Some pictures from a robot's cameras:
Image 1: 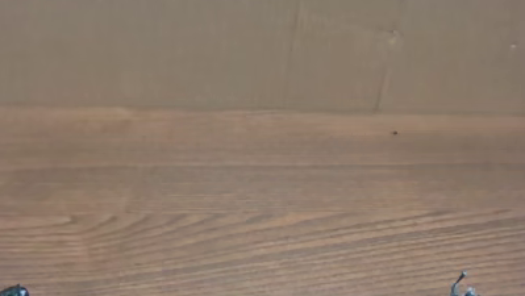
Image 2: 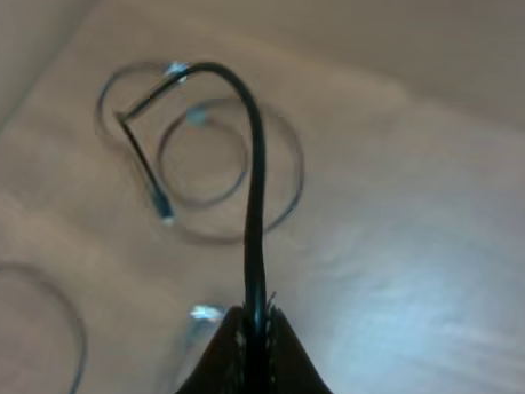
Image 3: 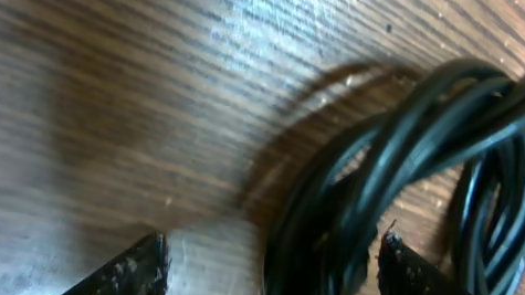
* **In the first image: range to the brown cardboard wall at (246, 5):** 570 millimetres
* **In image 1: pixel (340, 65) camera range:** 628 millimetres
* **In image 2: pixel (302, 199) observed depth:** 466 millimetres
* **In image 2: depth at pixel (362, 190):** 462 millimetres
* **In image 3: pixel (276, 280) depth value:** 108 millimetres
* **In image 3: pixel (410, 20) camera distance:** 105 millimetres
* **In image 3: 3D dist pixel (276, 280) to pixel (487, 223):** 78 millimetres
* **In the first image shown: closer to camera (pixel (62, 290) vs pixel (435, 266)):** pixel (62, 290)
